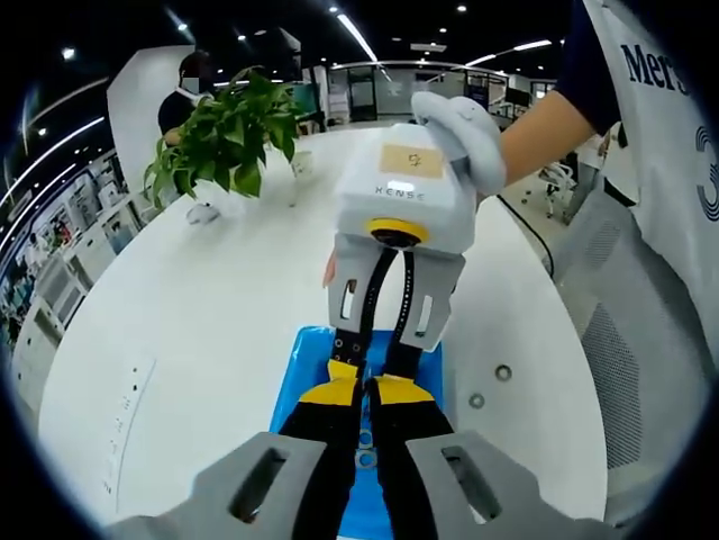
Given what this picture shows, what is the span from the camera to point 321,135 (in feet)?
4.448

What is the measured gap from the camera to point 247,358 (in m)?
0.238

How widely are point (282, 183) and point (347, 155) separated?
1.027 feet

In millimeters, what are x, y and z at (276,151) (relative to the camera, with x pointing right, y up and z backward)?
(-478, 658, -1125)

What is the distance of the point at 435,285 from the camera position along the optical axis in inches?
5.69

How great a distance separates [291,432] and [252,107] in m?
0.508

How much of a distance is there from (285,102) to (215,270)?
1.271ft

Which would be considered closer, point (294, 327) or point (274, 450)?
point (274, 450)

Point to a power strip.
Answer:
[126,416]

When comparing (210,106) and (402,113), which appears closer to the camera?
(210,106)

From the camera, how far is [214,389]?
205 mm

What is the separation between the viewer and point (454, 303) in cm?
27.8

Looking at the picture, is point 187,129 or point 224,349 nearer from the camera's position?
point 224,349

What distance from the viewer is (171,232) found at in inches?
20.95

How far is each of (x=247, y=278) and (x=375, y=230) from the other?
1.012ft

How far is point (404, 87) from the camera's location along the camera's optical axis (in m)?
4.662

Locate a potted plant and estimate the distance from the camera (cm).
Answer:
[224,141], 34.3 cm

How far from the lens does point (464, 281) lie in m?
0.303

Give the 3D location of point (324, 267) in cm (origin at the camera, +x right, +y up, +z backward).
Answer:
(-5.9, 0.6, -35.0)
